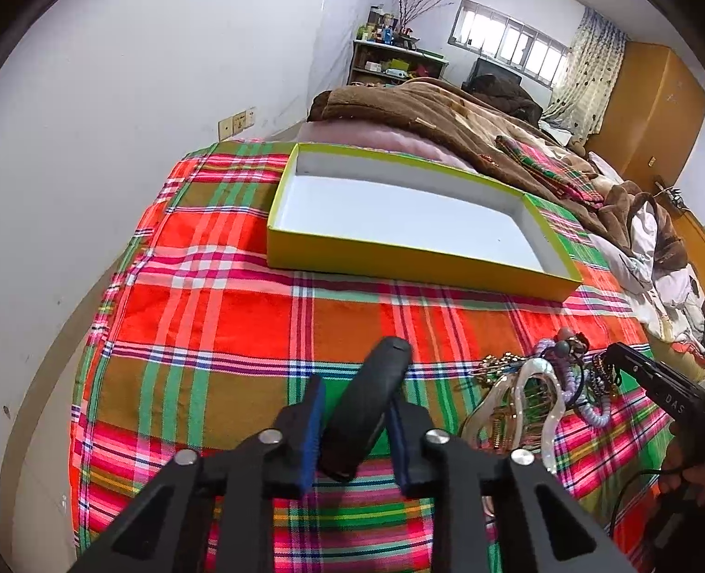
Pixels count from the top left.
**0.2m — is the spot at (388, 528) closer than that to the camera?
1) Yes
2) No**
1

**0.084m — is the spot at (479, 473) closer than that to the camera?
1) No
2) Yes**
2

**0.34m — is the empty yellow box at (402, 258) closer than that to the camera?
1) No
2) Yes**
2

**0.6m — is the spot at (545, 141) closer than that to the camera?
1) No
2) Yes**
1

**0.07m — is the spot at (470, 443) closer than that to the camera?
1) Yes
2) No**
2

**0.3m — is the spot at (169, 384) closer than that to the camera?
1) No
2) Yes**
2

